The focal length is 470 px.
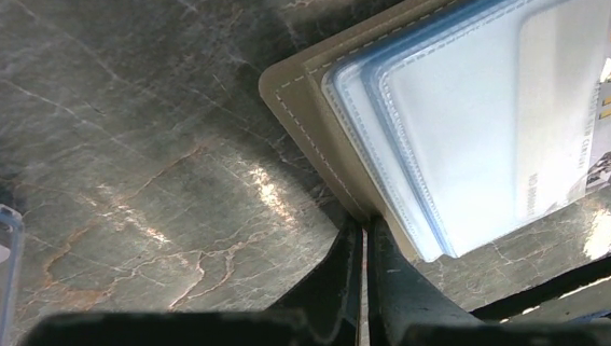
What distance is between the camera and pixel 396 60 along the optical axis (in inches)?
3.60

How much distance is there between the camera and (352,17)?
0.306ft

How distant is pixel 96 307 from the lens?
14.9 cm

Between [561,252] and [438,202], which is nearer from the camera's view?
[438,202]

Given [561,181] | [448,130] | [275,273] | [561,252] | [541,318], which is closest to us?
[448,130]

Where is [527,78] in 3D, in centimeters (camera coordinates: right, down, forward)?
(5.1, -2.2, 10.1)

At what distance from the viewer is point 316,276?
3.77 inches

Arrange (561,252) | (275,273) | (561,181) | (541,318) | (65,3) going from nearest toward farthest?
(65,3)
(561,181)
(275,273)
(561,252)
(541,318)

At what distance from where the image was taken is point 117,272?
13.8 cm

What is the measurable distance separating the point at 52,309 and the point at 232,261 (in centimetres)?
5.1

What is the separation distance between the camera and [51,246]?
0.125 meters

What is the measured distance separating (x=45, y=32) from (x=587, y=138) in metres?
0.128

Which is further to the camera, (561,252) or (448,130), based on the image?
(561,252)

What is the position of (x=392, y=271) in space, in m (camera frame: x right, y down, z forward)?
(0.018, 0.021, 0.097)

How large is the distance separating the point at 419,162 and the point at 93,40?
0.240 feet

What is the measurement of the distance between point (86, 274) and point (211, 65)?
76mm

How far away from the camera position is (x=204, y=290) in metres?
0.157

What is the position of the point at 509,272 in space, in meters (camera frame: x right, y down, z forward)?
(0.096, 0.047, 0.209)

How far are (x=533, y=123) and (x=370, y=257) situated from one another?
0.176ft

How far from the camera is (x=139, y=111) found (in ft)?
0.328

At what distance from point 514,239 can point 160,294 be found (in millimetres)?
136

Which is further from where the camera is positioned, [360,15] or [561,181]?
[561,181]

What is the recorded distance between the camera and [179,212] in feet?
0.413
